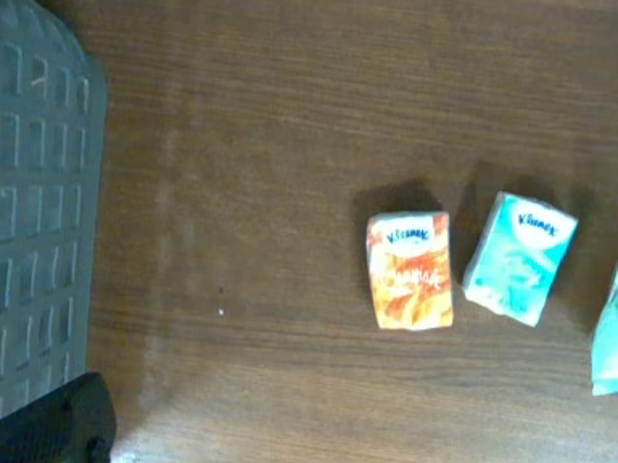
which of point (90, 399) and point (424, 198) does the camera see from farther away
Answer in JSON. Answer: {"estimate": "point (424, 198)"}
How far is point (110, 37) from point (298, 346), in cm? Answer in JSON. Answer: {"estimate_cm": 26.1}
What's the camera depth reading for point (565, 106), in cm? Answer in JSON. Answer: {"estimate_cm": 33.9}
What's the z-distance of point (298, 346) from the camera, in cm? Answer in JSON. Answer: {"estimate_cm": 38.6}
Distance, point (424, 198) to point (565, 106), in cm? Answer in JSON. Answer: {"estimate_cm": 11.7}
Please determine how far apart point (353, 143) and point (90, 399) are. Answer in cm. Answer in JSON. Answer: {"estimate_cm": 29.5}
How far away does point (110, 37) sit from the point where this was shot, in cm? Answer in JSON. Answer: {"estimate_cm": 39.1}
